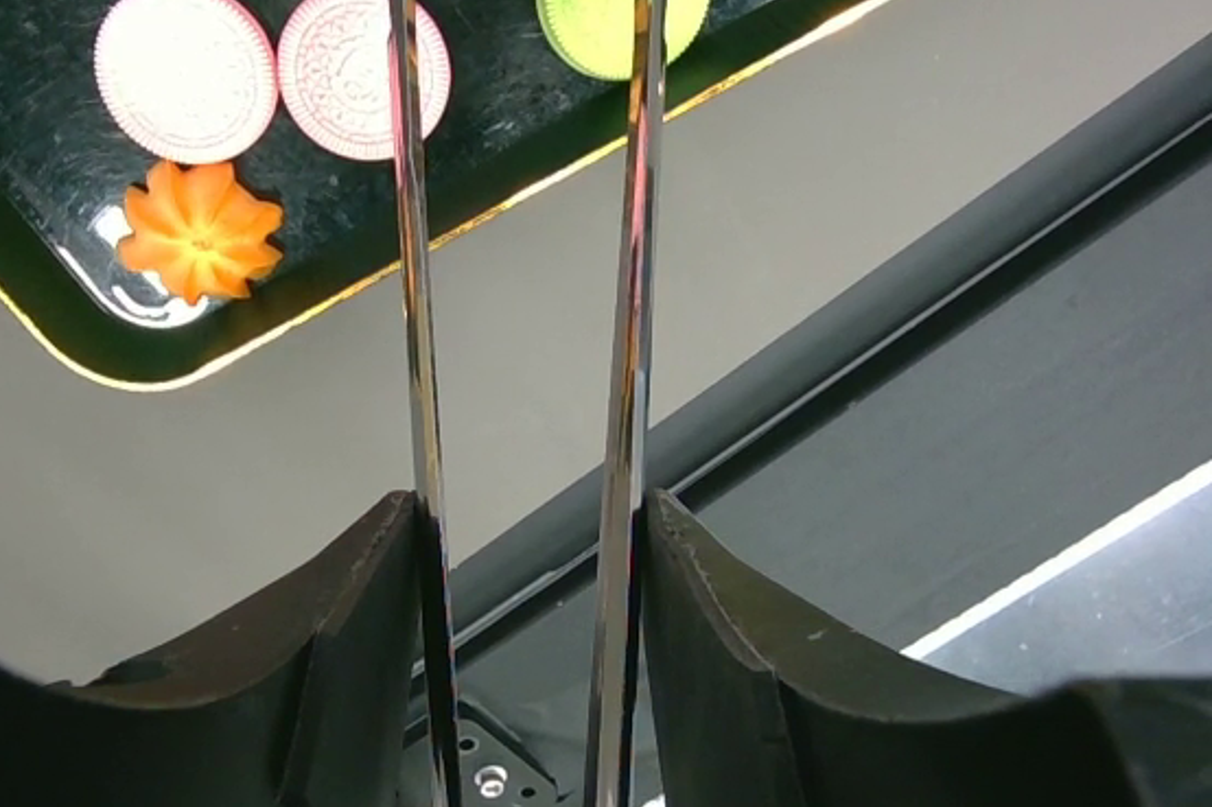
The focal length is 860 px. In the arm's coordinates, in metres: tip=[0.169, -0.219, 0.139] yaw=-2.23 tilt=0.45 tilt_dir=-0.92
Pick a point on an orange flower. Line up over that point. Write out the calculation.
Orange flower: pixel (200, 230)
Spot straight below the gripper: (480, 288)
Gap right in the image ≈ -0.078 m
Gap up in the image ≈ 0.024 m
Image right, in the arm's axes = (cos(yaw), sin(yaw)) = (cos(-2.23), sin(-2.23)) = (-0.612, -0.790)
Image up, in the arm's axes = (-sin(yaw), cos(yaw)) = (0.790, -0.612)
Move = gap right × image right + gap up × image up = -0.078 × (-0.612, -0.790) + 0.024 × (0.790, -0.612) = (0.067, 0.047) m
New position = tip + move = (0.169, -0.219) + (0.067, 0.047) = (0.236, -0.172) m
Length of the move = √(0.067² + 0.047²) = 0.082 m
Already lined up (within 0.02 m)? 0.082 ≥ 0.02, so no
